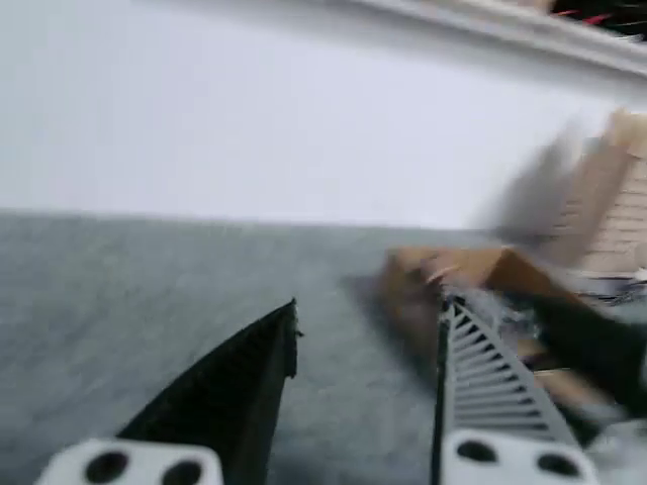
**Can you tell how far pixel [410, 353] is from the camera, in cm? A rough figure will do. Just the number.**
35

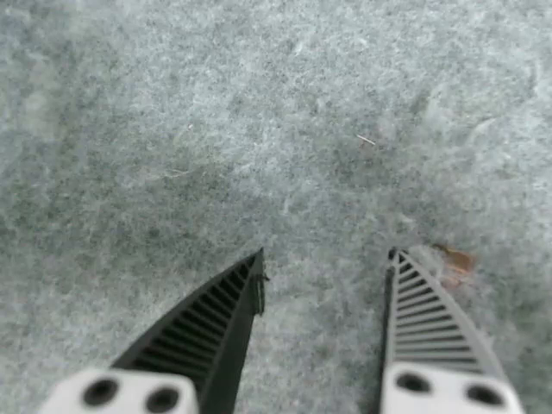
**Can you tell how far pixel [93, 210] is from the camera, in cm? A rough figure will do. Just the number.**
14

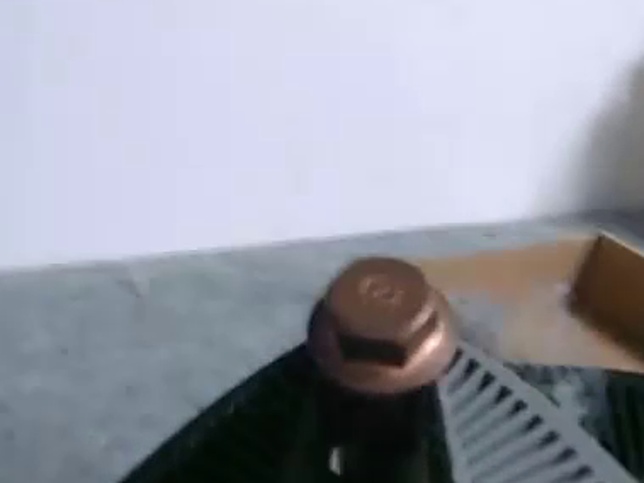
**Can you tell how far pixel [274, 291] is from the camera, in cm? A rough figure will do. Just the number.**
46

